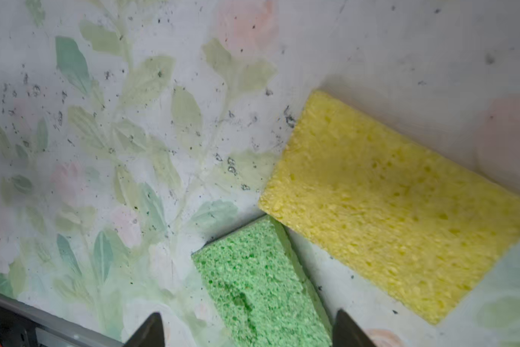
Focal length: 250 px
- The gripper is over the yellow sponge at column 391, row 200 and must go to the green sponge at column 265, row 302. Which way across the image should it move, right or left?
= left
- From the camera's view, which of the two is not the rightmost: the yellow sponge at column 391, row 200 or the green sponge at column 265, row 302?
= the green sponge
